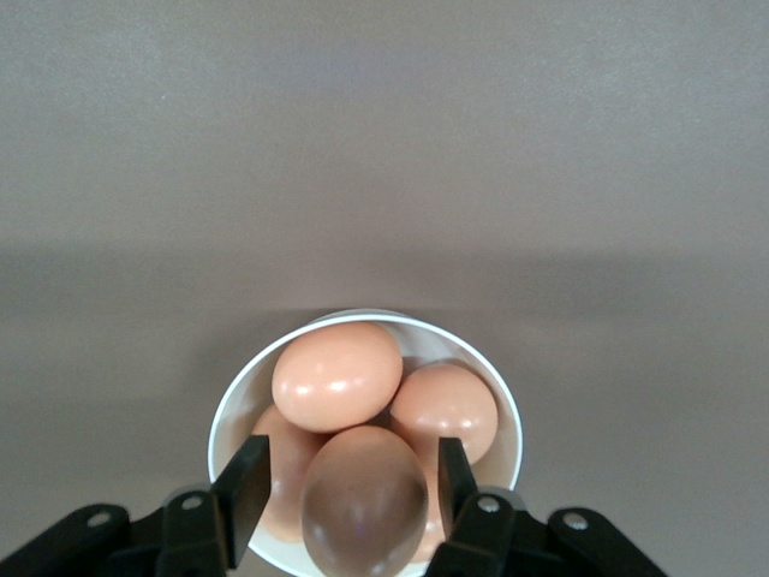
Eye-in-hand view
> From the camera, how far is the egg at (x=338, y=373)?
Estimated at 0.164 metres.
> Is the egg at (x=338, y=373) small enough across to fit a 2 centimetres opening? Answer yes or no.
no
